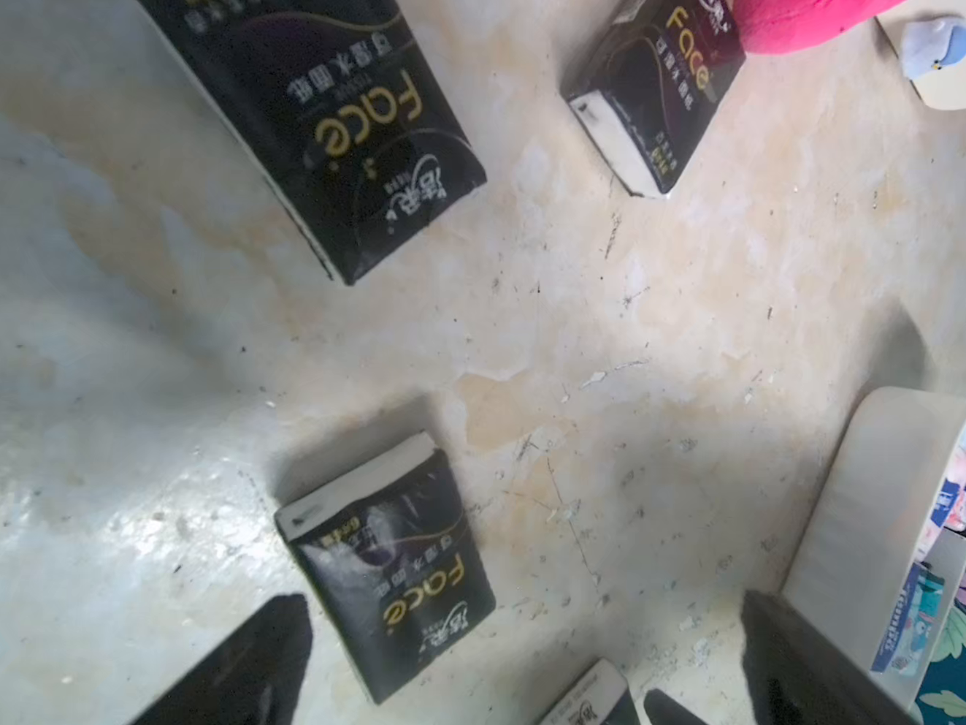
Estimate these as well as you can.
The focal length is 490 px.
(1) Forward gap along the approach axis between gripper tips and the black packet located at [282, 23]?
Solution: 5.4 cm
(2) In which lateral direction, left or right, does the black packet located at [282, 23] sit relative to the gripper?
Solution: left
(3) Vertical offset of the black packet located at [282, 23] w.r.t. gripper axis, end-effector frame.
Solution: up: 9.7 cm
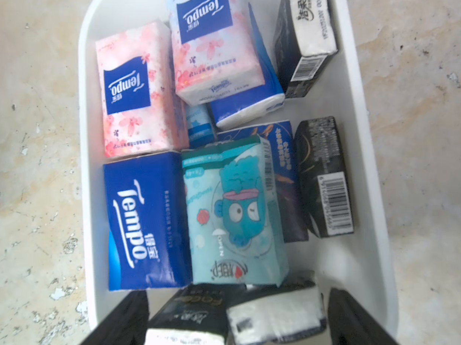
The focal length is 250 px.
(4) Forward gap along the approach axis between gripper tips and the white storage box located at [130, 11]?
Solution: 13.0 cm
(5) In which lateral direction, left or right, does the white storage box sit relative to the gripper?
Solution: left
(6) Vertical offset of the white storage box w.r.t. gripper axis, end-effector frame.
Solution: up: 9.8 cm
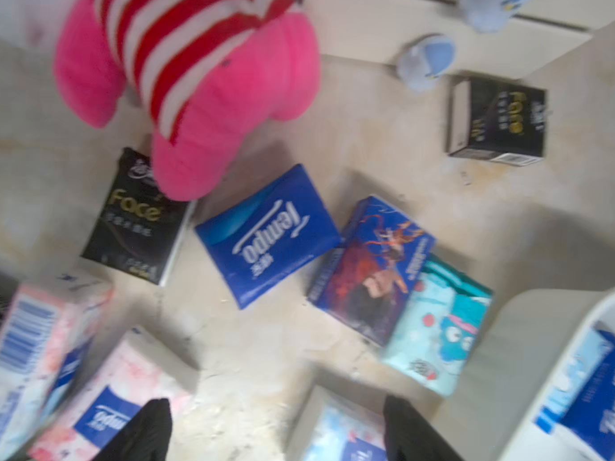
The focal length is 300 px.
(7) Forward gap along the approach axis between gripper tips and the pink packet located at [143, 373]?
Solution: 5.3 cm
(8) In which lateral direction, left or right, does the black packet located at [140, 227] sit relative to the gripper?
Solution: left
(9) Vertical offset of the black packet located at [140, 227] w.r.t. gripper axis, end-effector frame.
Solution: up: 2.1 cm
